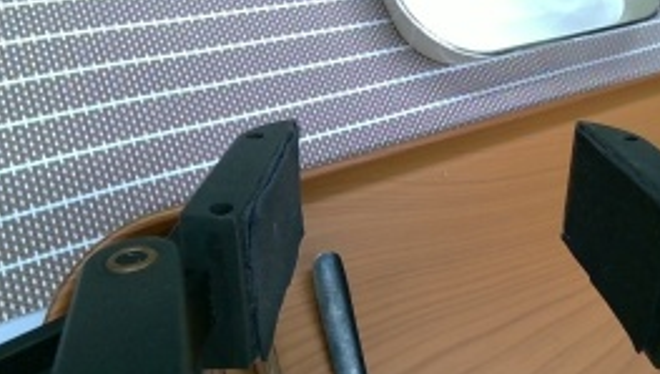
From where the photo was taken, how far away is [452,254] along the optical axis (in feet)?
0.582

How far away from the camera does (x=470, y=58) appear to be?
0.642 ft

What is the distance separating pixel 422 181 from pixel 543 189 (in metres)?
0.049

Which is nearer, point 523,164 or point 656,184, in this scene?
point 656,184

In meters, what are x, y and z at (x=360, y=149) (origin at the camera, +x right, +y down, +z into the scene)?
(0.011, -0.013, 0.186)

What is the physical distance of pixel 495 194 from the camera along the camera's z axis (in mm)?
190

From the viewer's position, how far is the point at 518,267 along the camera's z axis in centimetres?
18.1

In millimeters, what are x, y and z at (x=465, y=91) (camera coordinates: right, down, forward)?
(53, -37, 206)

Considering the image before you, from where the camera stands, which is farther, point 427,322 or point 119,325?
point 427,322

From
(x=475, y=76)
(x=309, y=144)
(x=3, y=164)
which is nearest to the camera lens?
(x=3, y=164)

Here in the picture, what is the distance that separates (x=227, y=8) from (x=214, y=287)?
0.134 metres

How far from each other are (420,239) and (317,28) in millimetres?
84

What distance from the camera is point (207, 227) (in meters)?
0.077

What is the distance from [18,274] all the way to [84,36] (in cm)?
7.2

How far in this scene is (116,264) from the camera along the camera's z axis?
0.247 feet

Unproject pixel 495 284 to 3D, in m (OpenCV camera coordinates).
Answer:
(0.055, 0.032, 0.177)

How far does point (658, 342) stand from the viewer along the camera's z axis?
3.10 inches

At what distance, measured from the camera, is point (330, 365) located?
0.156 m

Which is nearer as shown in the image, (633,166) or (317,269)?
(633,166)

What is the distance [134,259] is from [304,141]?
10.8 cm

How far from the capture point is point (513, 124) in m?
0.192

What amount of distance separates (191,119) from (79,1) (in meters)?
0.051

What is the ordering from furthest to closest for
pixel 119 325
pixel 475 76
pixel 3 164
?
pixel 475 76, pixel 3 164, pixel 119 325
